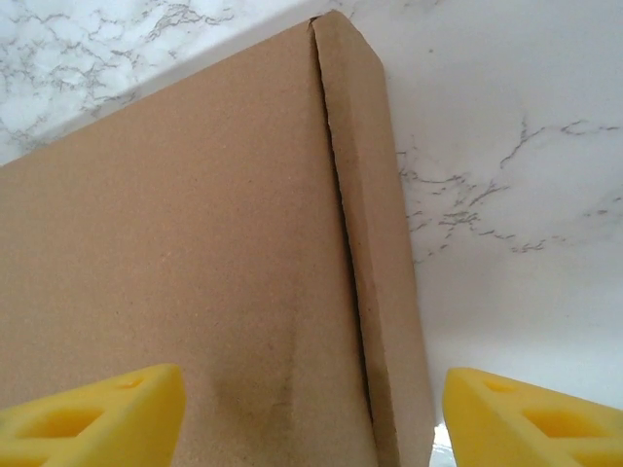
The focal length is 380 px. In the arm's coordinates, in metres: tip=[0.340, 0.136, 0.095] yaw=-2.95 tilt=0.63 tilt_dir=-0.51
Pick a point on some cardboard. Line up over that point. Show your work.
Cardboard: pixel (173, 233)
Where the gripper would land: (343, 361)
Gap right in the image ≈ -0.062 m
Gap up in the image ≈ 0.036 m
Image right, in the arm's axes = (cos(yaw), sin(yaw)) = (cos(-2.95), sin(-2.95)) = (-0.982, -0.190)
Image up, in the arm's axes = (-sin(yaw), cos(yaw)) = (0.190, -0.982)
Move = gap right × image right + gap up × image up = -0.062 × (-0.982, -0.190) + 0.036 × (0.190, -0.982) = (0.068, -0.024) m
New position = tip + move = (0.340, 0.136) + (0.068, -0.024) = (0.408, 0.112) m
Distance to move = √(0.068² + (-0.024)²) = 0.072 m
Lined up to begin with (within 0.02 m)? 0.072 ≥ 0.02, so no
